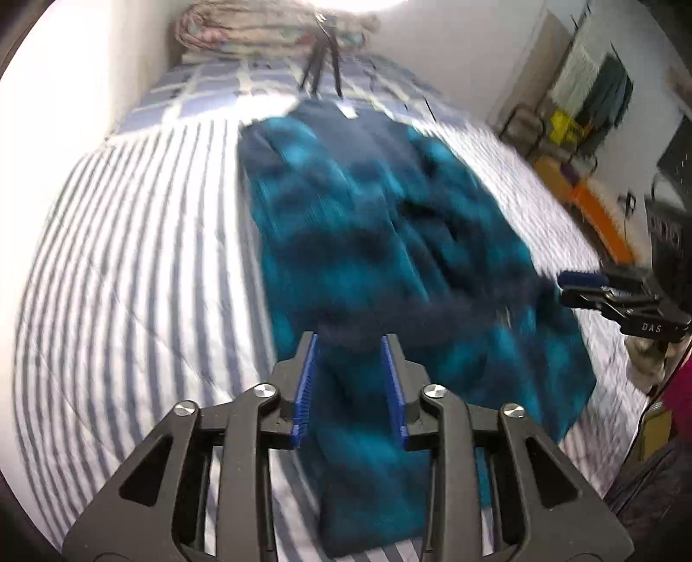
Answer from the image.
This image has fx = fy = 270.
Would the striped bed at pixel (130, 268) be more than 10 centimeters from the camera in this shot?
Yes.
Would the spot at pixel (379, 86) be more than 35 centimeters from the camera in this shot?
Yes.
Would the tripod at pixel (334, 60) be more than 71 centimeters from the camera in this shot?
No.
Would the spot at pixel (301, 431) be more than 10 centimeters from the camera in this shot?
No.
Would the spot at pixel (259, 126) be more than 60 centimeters from the camera in this shot?
No.
Would the spot at pixel (445, 417) be more than 15 centimeters from the camera in this shot?
No.
distance camera the spot at pixel (337, 219)
Tell me briefly.
The spot at pixel (337, 219) sits 20.4 centimeters from the camera.
Which is farther out, the spot at pixel (376, 276) or the spot at pixel (544, 200)? Use a full sentence.
Of the spot at pixel (376, 276) and the spot at pixel (544, 200), the more distant from the viewpoint is the spot at pixel (544, 200).
